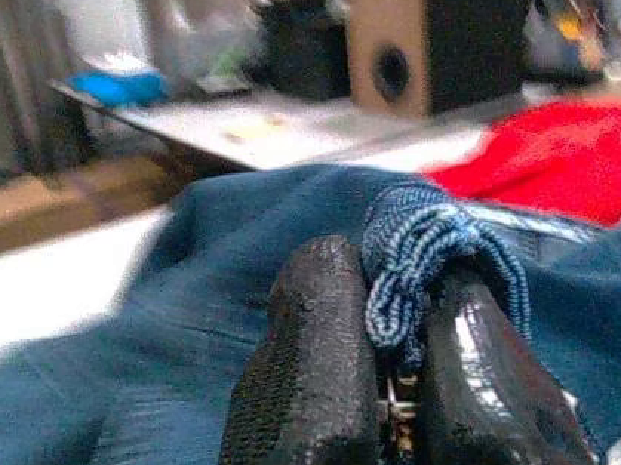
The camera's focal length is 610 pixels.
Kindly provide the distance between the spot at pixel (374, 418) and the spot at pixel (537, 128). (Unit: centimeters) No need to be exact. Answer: 38 centimeters
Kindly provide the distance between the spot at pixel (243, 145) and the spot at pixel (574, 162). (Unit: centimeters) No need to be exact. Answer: 78 centimeters
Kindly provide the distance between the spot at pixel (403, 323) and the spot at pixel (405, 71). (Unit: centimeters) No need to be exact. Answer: 106 centimeters
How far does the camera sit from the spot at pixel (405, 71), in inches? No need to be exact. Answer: Around 42 inches.
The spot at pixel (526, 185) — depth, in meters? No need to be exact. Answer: Somewhere near 0.32 meters.
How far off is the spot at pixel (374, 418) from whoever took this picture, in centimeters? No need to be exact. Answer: It's about 6 centimeters away.
